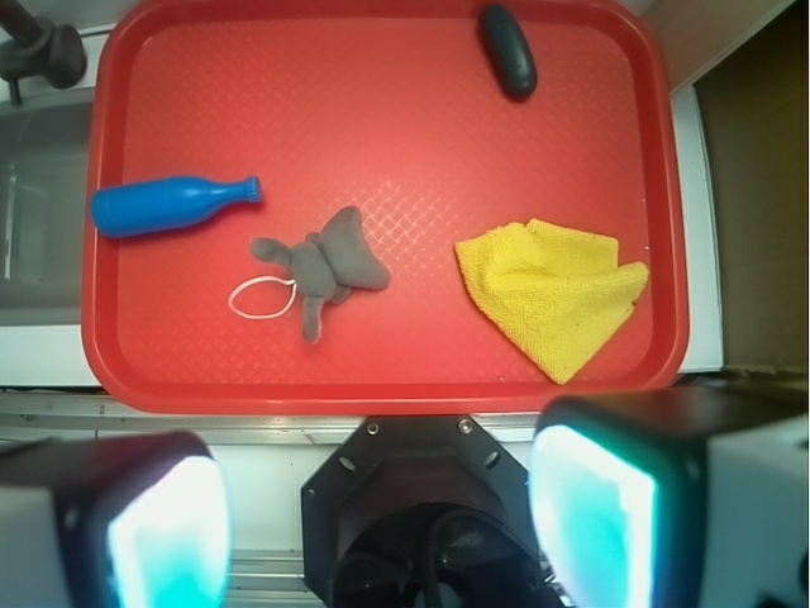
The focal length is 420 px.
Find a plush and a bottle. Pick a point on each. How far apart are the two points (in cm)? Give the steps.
Plush: at (333, 262), depth ≈ 25.9 cm
Bottle: at (170, 203), depth ≈ 26.3 cm
Difference in the image plane ≈ 11.3 cm
Depth difference = 26.3 - 25.9 = 0.4 cm
Straight-line distance = sqrt(difference in the image plane^2 + depth difference^2) = sqrt(11.3^2 + 0.4^2) = 11.3 cm
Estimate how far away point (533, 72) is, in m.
0.281
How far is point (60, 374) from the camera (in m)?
0.289
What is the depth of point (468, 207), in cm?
29.2
